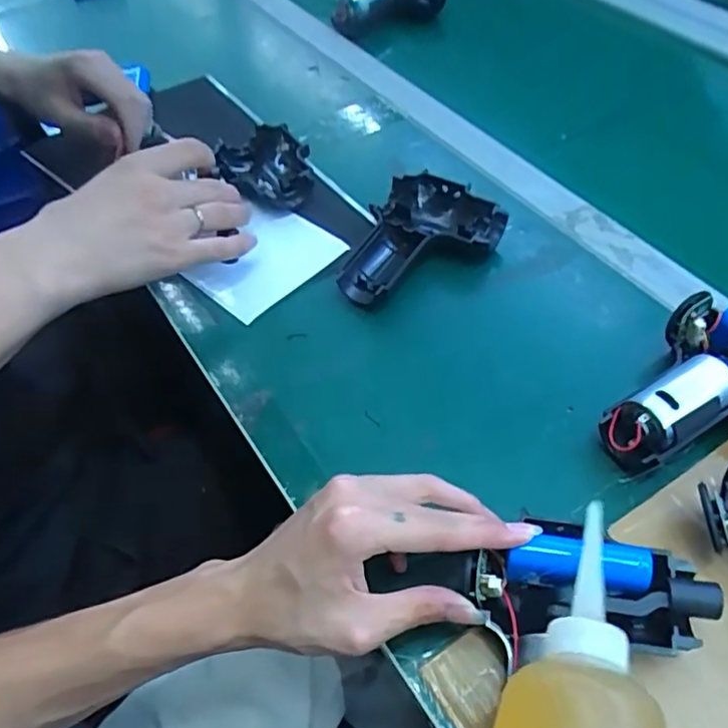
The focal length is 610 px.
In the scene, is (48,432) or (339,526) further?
(48,432)

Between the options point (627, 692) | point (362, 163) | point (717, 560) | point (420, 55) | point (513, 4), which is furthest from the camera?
point (420, 55)

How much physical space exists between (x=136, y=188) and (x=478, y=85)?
0.634 meters

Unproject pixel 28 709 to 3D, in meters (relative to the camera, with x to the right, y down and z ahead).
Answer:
(-0.160, 0.165, 0.292)

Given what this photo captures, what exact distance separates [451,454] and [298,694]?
0.196 metres

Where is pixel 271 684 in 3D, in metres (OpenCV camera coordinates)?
(-0.063, 0.218, 0.408)

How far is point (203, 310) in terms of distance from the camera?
0.471 meters

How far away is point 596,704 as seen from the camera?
0.195 m

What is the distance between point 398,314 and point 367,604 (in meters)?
0.238

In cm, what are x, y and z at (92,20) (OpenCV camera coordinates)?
(-34.6, -43.8, 83.9)

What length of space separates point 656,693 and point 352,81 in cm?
62.8

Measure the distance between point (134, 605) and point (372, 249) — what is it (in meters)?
0.300

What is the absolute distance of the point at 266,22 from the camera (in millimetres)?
774

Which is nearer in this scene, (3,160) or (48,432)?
(48,432)

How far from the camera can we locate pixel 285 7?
79.8 centimetres

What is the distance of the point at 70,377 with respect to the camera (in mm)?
509

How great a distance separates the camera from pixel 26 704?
0.956 ft

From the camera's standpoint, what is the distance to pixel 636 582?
273mm

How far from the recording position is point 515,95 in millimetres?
908

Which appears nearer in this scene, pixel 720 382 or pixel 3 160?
pixel 720 382

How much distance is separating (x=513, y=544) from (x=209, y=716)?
257 mm

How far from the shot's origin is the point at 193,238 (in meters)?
0.443

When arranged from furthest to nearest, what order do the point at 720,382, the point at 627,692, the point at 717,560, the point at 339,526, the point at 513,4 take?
1. the point at 513,4
2. the point at 720,382
3. the point at 717,560
4. the point at 339,526
5. the point at 627,692
